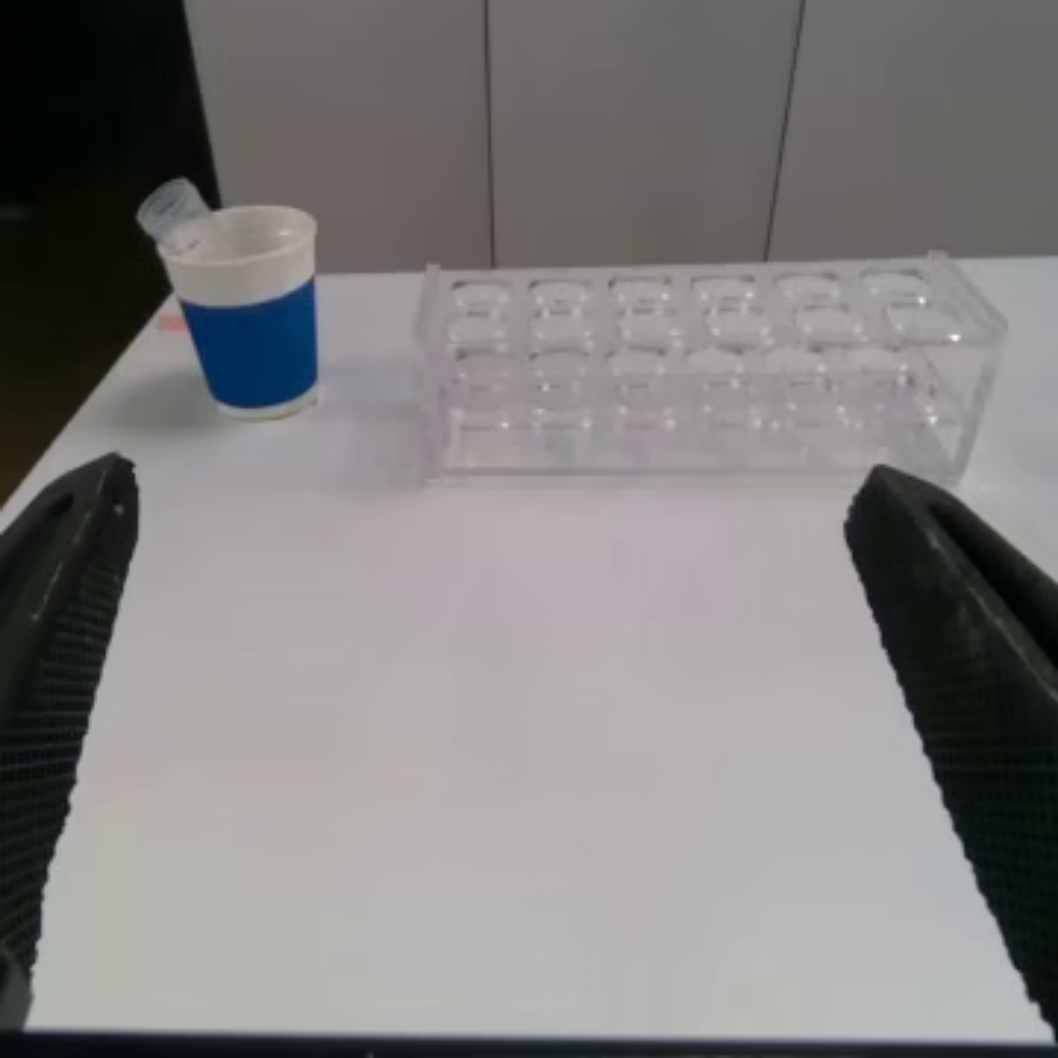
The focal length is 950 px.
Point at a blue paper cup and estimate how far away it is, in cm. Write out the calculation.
Position in the image: (239, 336)
Endpoints: (239, 210), (239, 415)
Span in pixels = 415 − 210 = 205 px
Actual span ≈ 10.8 cm
Distance = focal length × actual span ÷ span in pixels = 950 × 10.8 ÷ 205 = 50.0 cm
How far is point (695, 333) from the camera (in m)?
0.41
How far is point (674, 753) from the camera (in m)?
0.31
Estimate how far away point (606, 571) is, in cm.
38.5
